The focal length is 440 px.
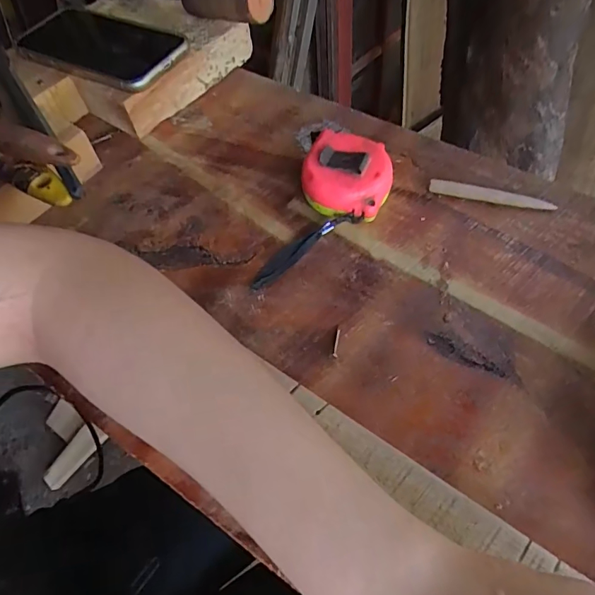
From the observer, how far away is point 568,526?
0.709ft

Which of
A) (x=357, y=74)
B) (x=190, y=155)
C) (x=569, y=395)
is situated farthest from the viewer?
(x=357, y=74)

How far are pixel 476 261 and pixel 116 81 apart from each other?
313 mm

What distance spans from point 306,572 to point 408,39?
4.317 ft

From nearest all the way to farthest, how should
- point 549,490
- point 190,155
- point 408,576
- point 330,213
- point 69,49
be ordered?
point 408,576
point 549,490
point 330,213
point 190,155
point 69,49

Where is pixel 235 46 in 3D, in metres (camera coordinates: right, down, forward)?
(-0.060, -0.244, 0.427)

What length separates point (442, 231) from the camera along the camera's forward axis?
1.052ft

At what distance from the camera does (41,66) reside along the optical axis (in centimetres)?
38.8

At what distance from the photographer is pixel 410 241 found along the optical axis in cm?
31.5

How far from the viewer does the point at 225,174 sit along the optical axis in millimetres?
359

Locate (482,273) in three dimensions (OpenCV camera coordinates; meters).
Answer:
(0.125, -0.017, 0.299)

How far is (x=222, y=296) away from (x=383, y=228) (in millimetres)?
126

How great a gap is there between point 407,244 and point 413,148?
103 millimetres

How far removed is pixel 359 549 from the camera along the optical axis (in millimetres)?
159

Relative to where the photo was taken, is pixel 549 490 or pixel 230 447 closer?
pixel 230 447

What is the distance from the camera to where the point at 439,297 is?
28.9 cm

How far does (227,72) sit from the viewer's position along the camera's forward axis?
1.425 ft

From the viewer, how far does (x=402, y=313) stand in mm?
284

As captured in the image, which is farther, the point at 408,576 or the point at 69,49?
the point at 69,49

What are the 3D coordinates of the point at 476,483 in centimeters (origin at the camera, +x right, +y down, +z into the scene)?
(9.3, 9.7, 22.9)

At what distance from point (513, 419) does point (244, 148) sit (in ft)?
0.945

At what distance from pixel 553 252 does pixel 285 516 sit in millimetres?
256

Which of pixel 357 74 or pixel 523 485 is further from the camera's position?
pixel 357 74
